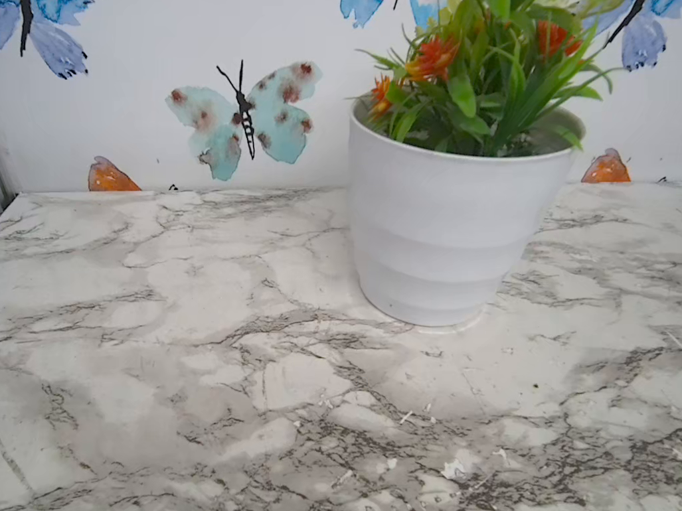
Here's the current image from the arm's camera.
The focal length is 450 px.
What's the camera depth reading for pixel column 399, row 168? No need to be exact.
25 cm
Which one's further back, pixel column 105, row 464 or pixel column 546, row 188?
pixel column 546, row 188
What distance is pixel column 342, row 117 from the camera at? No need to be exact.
49 cm
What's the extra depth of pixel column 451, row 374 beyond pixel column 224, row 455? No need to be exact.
7 cm
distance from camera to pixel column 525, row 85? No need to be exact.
23 cm
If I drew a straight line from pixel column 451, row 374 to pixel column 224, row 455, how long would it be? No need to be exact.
14 cm
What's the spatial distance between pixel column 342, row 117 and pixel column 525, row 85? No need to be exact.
28 cm
